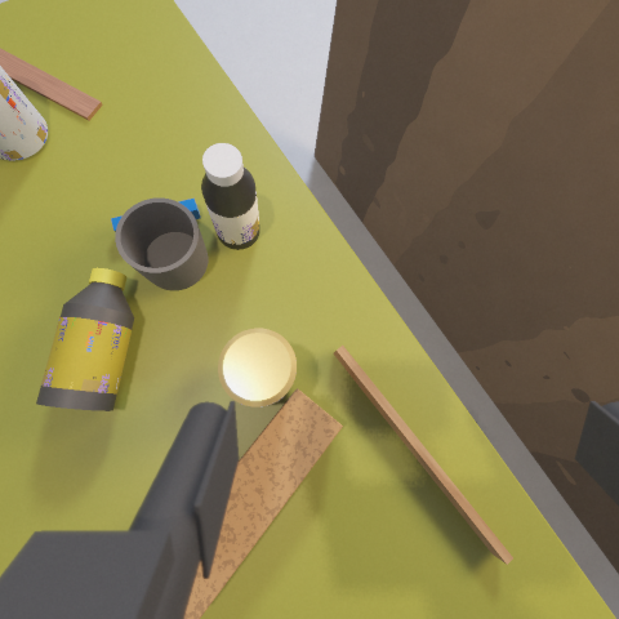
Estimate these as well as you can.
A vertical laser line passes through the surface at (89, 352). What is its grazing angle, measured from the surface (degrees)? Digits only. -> 65
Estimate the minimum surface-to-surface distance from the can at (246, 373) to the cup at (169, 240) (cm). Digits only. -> 9.2
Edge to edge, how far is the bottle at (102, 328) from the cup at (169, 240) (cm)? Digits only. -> 1.1
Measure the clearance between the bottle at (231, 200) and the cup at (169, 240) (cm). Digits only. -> 1.4
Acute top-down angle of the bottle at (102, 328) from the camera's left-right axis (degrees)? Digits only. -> 83
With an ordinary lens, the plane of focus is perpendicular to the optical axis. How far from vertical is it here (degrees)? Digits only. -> 76
